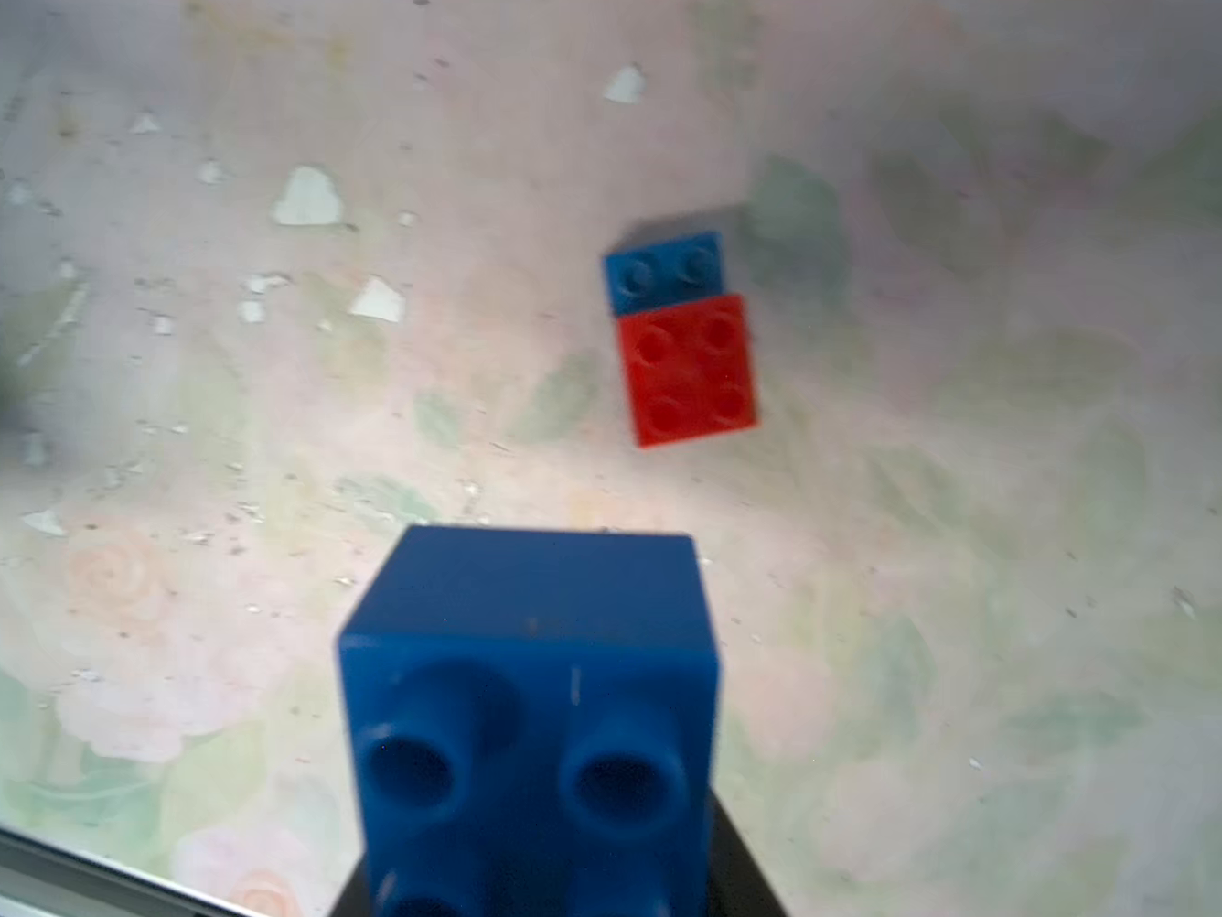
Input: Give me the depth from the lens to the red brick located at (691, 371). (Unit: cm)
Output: 15.4
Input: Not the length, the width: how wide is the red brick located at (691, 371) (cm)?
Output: 3.1
